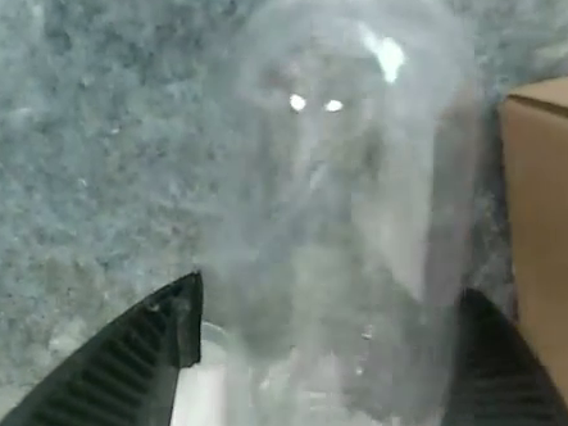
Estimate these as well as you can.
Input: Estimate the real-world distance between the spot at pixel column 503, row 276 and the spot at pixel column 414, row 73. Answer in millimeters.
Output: 56 millimeters
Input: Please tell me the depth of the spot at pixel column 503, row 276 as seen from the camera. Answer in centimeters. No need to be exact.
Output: 14 centimeters
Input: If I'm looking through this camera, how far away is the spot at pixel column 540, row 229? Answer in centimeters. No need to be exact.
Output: 12 centimeters
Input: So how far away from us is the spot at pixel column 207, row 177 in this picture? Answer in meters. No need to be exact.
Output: 0.13 meters
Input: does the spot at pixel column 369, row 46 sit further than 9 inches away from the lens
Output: no
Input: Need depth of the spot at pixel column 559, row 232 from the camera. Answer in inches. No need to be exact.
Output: 4 inches
